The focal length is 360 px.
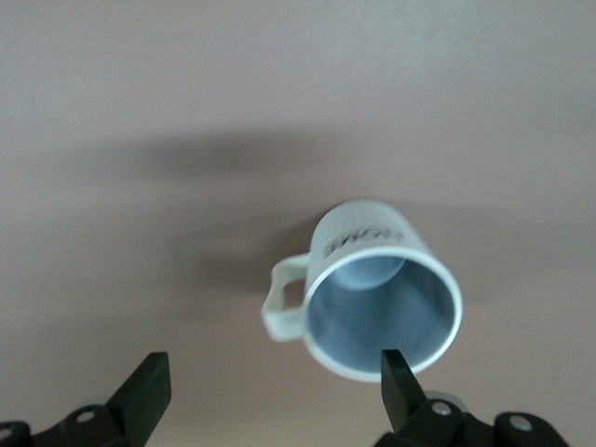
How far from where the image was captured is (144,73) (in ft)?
0.799

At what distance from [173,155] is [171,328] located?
0.505 feet

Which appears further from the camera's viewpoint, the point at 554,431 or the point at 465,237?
the point at 465,237

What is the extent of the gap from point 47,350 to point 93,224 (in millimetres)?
147

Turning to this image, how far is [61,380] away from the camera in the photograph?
1.138 feet

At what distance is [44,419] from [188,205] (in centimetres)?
29.2

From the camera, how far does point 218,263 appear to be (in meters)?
0.293

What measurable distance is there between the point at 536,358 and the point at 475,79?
0.244 meters

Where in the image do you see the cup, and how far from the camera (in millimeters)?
(372, 290), 283 millimeters

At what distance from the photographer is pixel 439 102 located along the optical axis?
0.242m

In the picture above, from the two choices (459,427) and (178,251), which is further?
(178,251)

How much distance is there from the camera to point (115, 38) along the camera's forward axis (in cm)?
23.6

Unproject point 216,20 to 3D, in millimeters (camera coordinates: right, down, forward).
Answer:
(-54, -132, 230)

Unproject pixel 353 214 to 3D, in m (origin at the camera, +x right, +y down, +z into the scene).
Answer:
(0.035, -0.007, 0.242)

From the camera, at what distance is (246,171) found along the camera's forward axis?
0.868ft

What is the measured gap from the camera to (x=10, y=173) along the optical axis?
0.274 m

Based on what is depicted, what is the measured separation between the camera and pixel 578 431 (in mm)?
339

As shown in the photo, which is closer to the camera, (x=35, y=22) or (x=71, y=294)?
(x=35, y=22)
